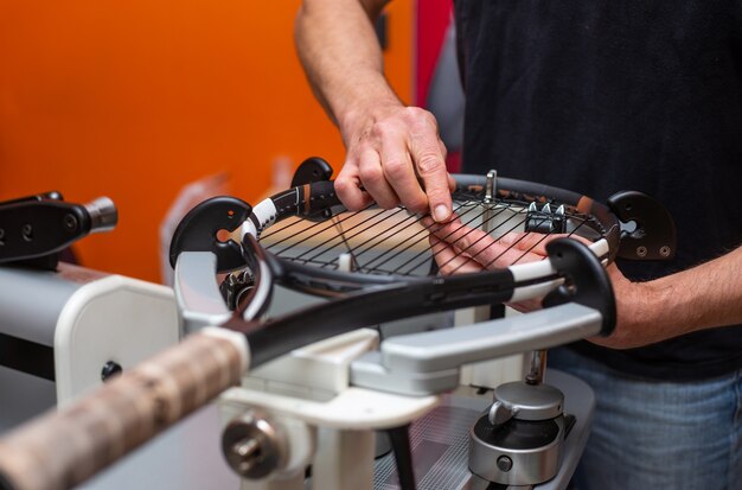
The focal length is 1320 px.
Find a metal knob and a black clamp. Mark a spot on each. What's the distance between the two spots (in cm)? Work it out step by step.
Metal knob: at (254, 446), depth ≈ 82.9 cm
Black clamp: at (210, 229), depth ≈ 99.7 cm
Difference across the image ≈ 14.7 cm
Depth difference = 99.7 - 82.9 = 16.8 cm
Straight-line distance = sqrt(difference across the image^2 + depth difference^2) = sqrt(14.7^2 + 16.8^2) = 22.3 cm
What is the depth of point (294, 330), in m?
0.819
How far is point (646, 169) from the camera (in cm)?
128.5
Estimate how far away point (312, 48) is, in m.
1.412
